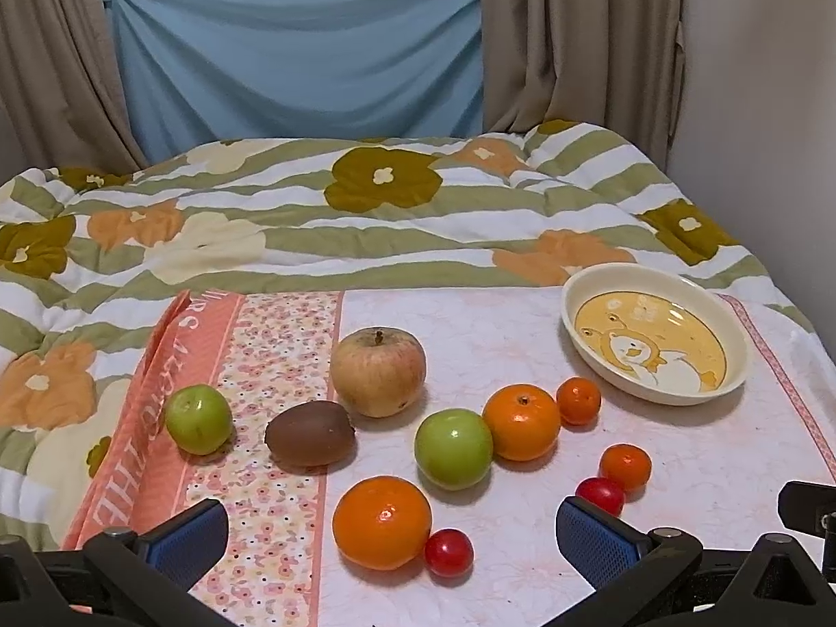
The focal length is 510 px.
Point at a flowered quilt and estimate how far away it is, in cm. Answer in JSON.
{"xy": [78, 259], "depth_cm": 92.4}
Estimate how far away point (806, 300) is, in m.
0.910
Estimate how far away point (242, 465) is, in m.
0.379
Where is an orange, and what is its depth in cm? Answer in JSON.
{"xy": [383, 518], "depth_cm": 29.6}
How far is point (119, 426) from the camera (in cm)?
34.3
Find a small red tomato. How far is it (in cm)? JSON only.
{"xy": [447, 552], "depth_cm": 29.5}
